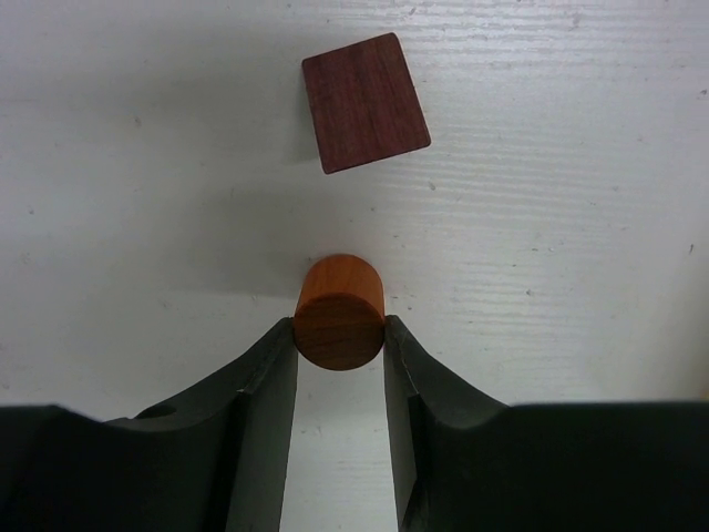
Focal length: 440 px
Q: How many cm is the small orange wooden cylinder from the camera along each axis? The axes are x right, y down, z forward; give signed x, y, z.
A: (-0.5, 1.2, 13.3)
